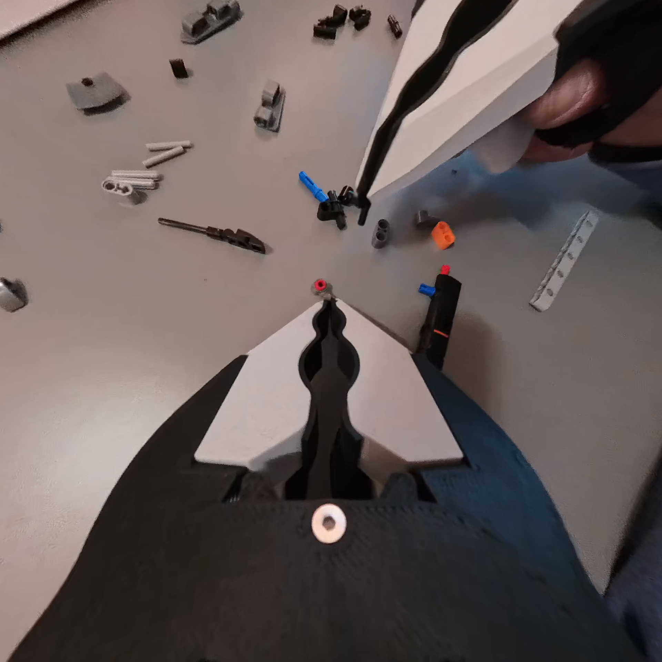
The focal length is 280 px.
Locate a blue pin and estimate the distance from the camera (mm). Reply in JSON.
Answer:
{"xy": [311, 184], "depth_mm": 166}

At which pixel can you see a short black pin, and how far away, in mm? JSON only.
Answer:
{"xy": [361, 217], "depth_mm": 122}

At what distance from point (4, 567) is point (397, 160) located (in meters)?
0.223

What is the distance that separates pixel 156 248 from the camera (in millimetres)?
150

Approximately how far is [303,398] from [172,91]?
21.3 centimetres

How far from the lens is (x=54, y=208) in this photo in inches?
5.79

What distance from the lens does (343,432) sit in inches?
2.93

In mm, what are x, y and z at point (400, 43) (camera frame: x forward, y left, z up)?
(209, -53, 216)

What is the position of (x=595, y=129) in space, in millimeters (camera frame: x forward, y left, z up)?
(103, -98, 75)

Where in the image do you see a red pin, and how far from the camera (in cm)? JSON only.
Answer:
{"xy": [320, 285], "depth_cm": 15.5}

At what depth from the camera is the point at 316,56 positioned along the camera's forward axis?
195 millimetres

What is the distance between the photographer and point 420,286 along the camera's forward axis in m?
0.163

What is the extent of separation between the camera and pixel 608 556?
0.147 m

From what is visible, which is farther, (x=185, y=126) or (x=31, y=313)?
(x=185, y=126)

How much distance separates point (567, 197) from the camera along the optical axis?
0.652 ft

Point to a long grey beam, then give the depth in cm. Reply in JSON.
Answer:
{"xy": [566, 261], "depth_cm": 17.8}

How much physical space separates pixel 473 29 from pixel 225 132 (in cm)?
13.7

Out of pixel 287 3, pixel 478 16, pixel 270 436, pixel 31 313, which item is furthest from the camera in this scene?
pixel 287 3

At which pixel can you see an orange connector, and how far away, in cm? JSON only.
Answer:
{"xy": [443, 234], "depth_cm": 16.8}

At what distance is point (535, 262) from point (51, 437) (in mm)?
282

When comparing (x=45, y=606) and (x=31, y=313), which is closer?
(x=45, y=606)

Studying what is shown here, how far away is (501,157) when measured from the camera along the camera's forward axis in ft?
0.397

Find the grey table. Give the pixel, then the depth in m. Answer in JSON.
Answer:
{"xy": [107, 322], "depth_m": 0.139}
